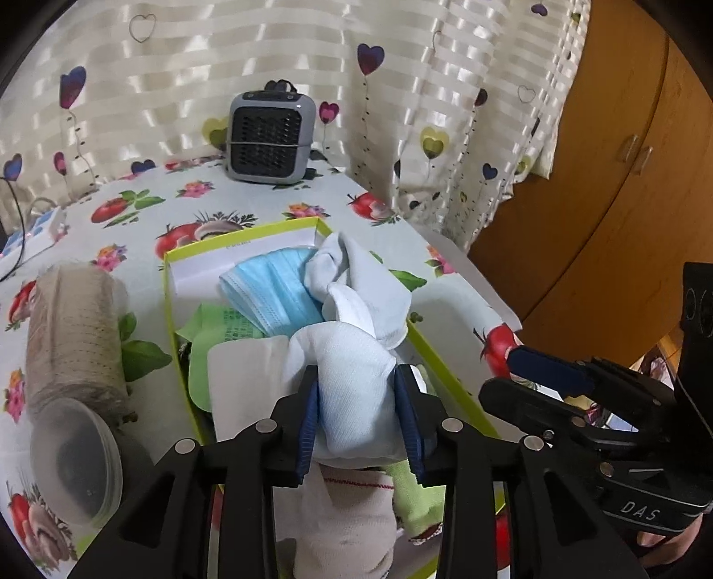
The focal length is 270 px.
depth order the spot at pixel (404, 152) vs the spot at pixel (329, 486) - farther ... the spot at pixel (404, 152)
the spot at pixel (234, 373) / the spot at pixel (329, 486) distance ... 2.7 inches
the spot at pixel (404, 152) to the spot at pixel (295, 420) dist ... 20.9 inches
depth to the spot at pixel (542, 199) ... 25.9 inches
